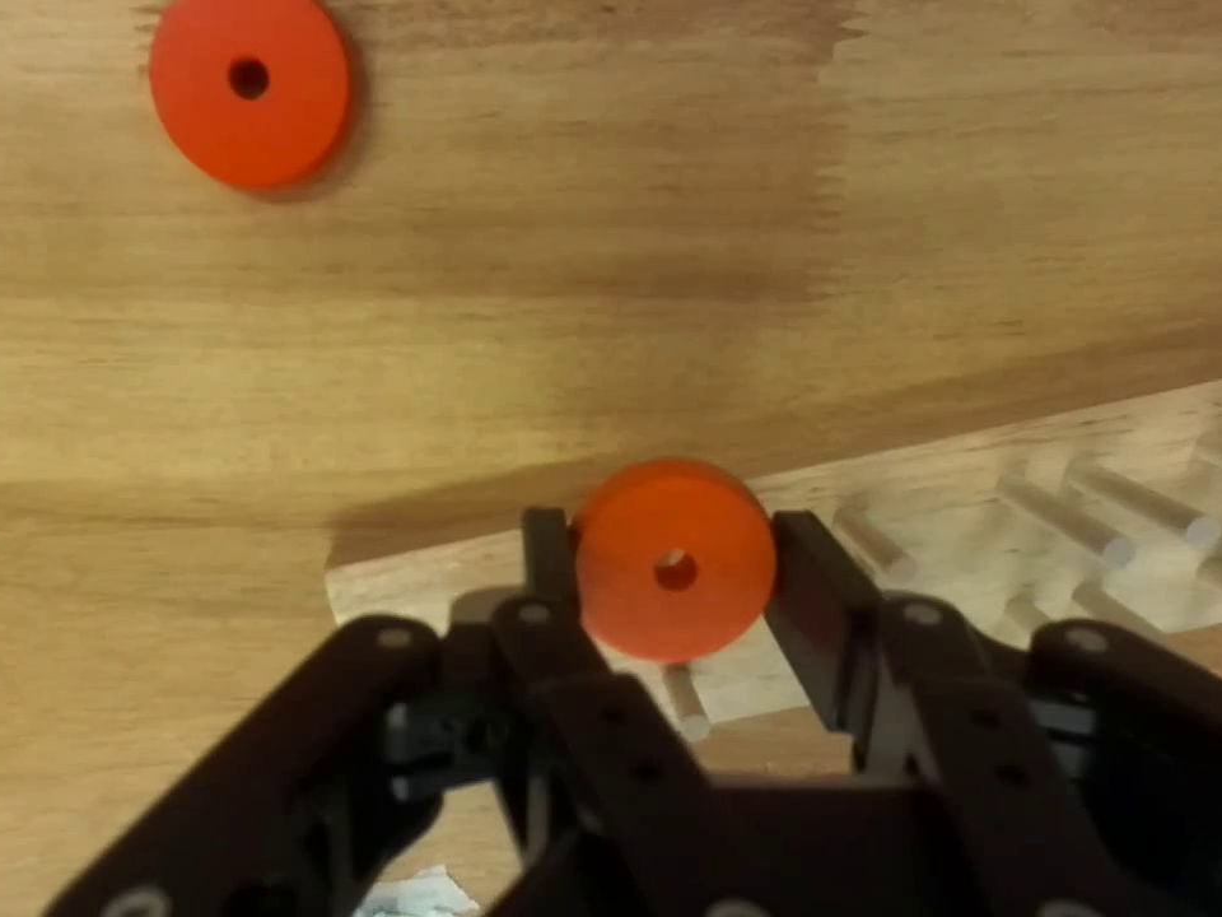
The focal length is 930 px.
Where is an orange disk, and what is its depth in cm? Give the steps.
Pixel: (642, 606)
Edges: (662, 460), (688, 660)
Apparent size = √((688 − 662)² + (660 − 460)²) = 202 px
Actual size ≈ 3.5 cm
Depth = focal length × actual size ÷ apparent size = 930 × 3.5 ÷ 202 = 16.1 cm
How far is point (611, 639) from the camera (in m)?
0.161
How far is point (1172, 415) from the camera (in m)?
0.184
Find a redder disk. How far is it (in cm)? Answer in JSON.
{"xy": [252, 133], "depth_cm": 16.7}
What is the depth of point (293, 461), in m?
0.195
